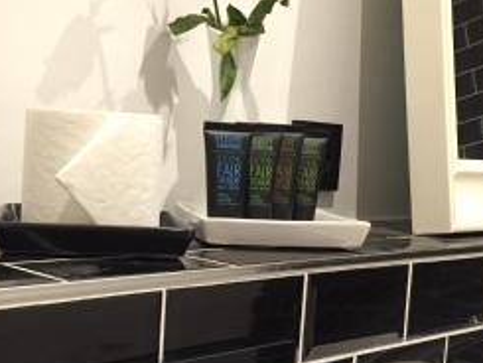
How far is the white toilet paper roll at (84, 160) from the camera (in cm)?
63.9
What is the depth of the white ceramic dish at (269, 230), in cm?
75.6
